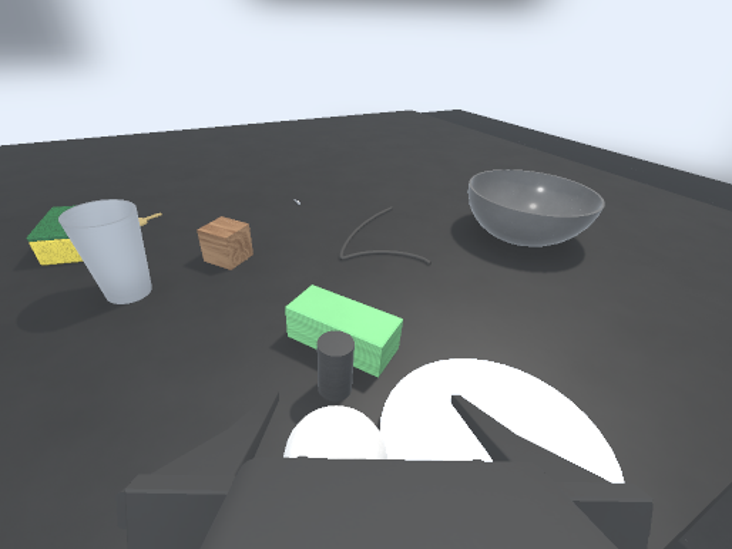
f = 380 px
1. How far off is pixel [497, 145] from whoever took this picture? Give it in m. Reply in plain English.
Close to 1.039 m.
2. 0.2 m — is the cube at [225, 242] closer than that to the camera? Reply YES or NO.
NO
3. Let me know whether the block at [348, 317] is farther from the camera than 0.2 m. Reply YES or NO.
YES
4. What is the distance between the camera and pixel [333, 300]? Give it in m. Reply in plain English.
About 0.365 m.
